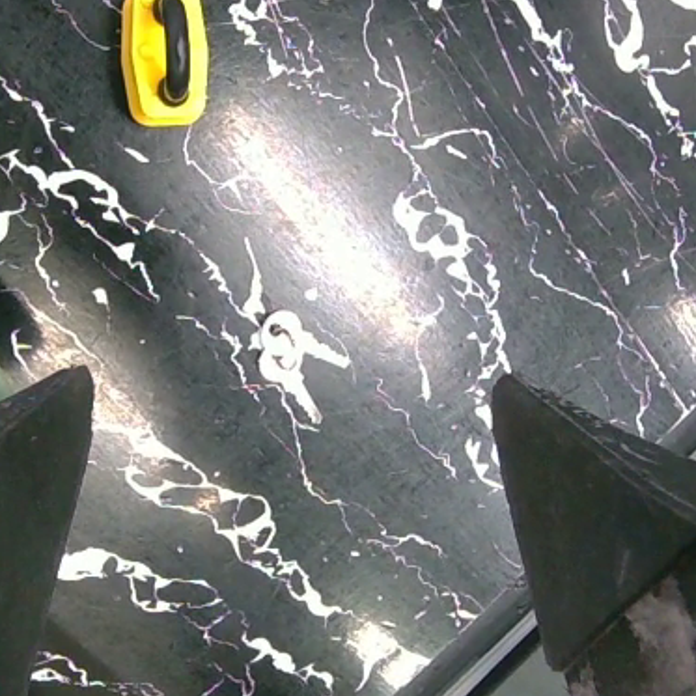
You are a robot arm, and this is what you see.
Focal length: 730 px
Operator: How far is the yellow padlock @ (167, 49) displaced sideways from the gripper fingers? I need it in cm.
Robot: 4.3 centimeters left
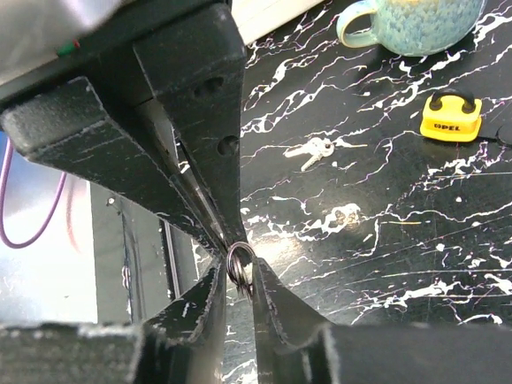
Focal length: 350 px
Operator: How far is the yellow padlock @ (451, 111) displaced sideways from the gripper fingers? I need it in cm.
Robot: 18.9 centimeters right
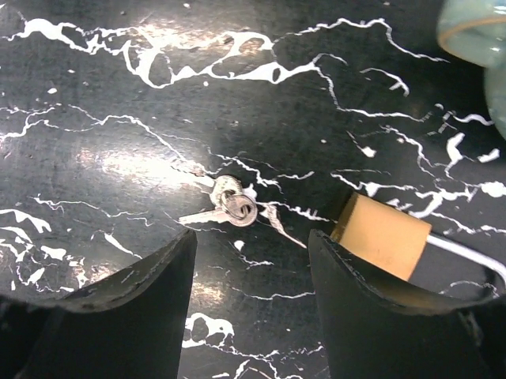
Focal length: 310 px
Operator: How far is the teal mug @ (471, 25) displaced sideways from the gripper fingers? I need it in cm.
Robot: 7.3 centimeters right
